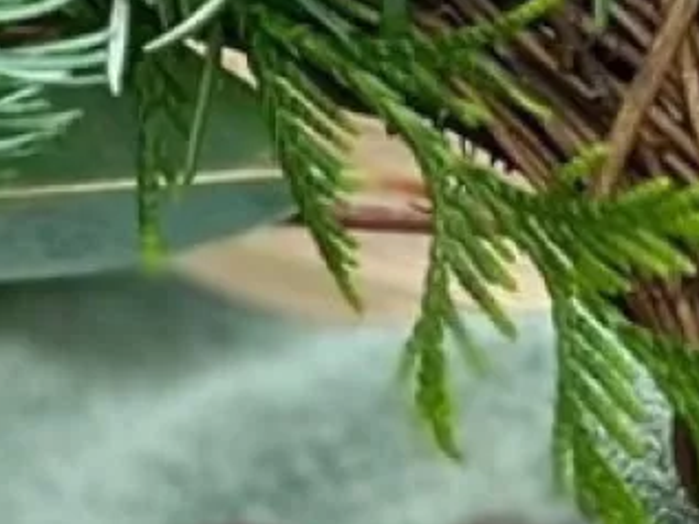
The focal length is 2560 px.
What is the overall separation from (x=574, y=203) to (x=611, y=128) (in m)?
0.03

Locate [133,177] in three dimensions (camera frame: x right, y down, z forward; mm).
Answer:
(-49, -19, 583)

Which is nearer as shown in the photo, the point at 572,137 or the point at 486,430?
the point at 572,137

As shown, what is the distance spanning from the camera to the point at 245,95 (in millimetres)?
476

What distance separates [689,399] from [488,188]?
5cm

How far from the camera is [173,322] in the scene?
93cm

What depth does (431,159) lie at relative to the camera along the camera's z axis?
435 millimetres

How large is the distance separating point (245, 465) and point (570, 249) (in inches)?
17.4

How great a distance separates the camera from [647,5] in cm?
45

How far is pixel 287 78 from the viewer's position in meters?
0.45

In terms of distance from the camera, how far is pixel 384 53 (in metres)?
0.44

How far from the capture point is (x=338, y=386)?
2.85 ft

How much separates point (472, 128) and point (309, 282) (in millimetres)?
534

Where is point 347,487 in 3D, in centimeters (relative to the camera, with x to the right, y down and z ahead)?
(0, 7, 85)

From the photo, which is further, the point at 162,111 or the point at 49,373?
the point at 49,373

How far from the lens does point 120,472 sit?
0.86m

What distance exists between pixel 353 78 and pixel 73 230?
0.69 feet

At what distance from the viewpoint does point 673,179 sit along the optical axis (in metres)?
0.45

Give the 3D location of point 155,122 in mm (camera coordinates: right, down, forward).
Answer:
(-37, -27, 484)

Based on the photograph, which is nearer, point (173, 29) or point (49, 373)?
point (173, 29)

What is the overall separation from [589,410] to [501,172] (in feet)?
0.18
